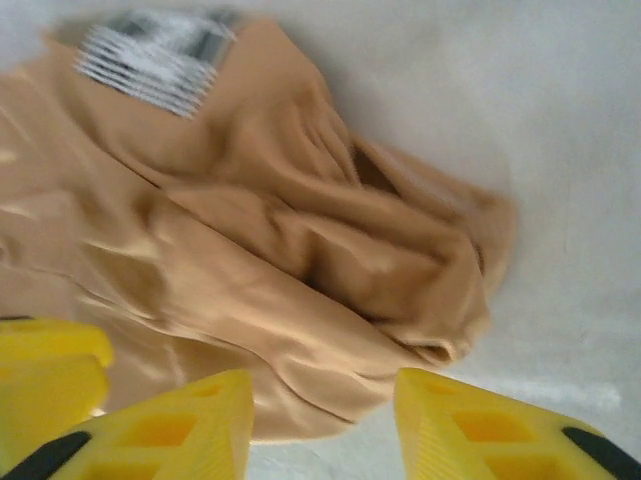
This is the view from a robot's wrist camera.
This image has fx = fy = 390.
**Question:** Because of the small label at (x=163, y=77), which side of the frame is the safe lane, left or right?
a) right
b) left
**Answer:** a

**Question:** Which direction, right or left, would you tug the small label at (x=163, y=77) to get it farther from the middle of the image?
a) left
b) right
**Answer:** a

